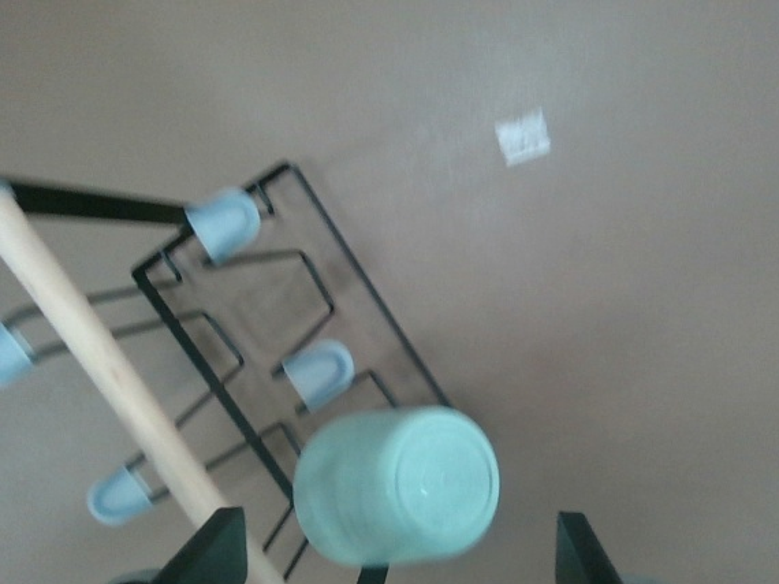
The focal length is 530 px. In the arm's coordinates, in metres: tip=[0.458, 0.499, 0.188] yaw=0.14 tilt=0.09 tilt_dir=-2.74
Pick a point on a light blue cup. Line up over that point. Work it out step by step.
Light blue cup: at (397, 486)
Where the gripper would land: (423, 462)
Gap right in the picture ≈ -0.010 m
Gap up in the picture ≈ -0.008 m
Picture right, in the arm's axes = (cos(yaw), sin(yaw)) = (cos(0.14), sin(0.14)) = (0.990, 0.140)
Picture up, in the arm's axes = (-sin(yaw), cos(yaw)) = (-0.140, 0.990)
Move = gap right × picture right + gap up × picture up = -0.010 × (0.990, 0.140) + (-0.008) × (-0.140, 0.990) = (-0.009, -0.009) m
Goal = tip + move = (0.458, 0.499) + (-0.009, -0.009) = (0.449, 0.490) m
Distance to move = √((-0.009)² + (-0.009)²) = 0.013 m
Lined up before the move (within 0.02 m)? 0.013 < 0.02, so yes
